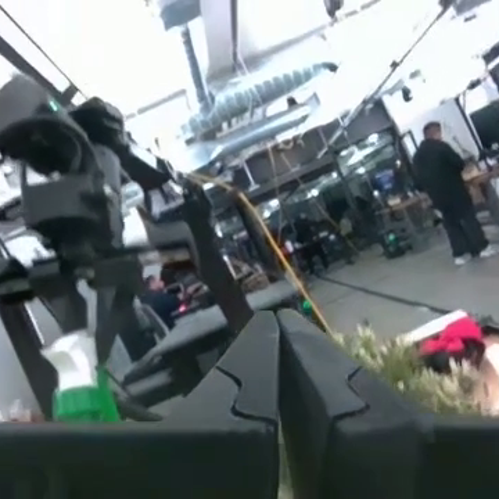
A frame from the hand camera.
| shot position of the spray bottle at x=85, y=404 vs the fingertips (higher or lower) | lower |
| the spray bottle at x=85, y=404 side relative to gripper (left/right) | left |
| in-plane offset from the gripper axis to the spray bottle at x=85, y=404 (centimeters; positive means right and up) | (-11, -13) |
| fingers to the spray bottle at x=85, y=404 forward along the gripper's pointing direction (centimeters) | 14 |
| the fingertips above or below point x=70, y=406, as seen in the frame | above |
